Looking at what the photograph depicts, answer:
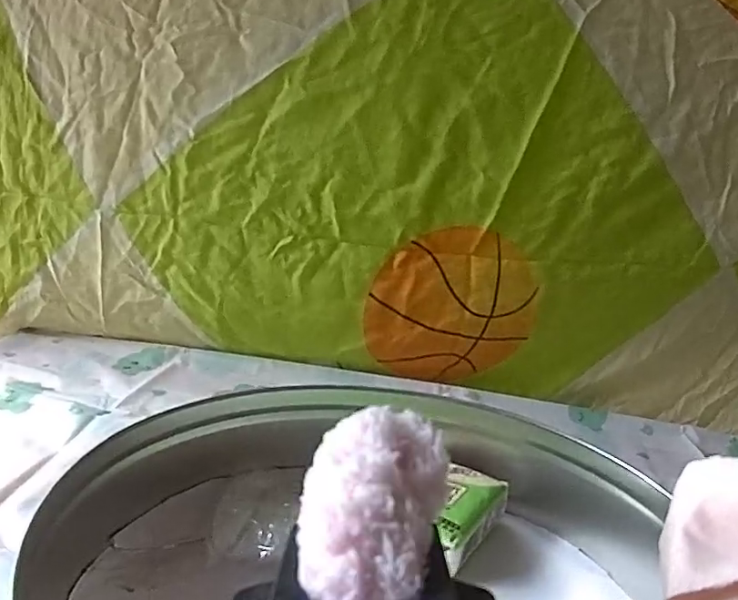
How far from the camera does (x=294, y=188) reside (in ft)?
1.456

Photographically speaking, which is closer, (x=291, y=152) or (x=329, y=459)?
(x=329, y=459)

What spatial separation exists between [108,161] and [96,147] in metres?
0.018

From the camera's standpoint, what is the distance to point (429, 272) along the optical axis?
0.455 metres

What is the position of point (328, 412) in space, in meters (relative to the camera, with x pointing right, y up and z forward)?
(-0.022, -0.061, 0.299)

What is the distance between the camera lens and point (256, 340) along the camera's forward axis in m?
0.490

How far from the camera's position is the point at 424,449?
0.383ft

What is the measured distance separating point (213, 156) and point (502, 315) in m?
0.276

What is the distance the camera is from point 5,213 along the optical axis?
0.461 meters

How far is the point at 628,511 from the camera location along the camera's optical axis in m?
0.240

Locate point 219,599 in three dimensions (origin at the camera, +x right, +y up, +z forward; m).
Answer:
(-0.064, -0.124, 0.204)

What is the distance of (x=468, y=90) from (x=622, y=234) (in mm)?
173

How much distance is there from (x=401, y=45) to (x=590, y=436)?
1.172 ft

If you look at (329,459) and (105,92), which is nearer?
(329,459)

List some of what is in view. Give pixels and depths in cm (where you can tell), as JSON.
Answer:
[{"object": "green packet", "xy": [471, 513], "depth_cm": 24.7}, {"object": "round metal tray", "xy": [51, 526], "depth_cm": 16.6}, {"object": "fluffy pale pink puff", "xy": [369, 526], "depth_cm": 9.2}, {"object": "clear plastic wrapper", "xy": [247, 518]}]

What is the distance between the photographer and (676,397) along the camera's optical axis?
1.608ft

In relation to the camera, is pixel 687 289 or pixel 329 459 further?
pixel 687 289

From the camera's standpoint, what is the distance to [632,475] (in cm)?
23.9
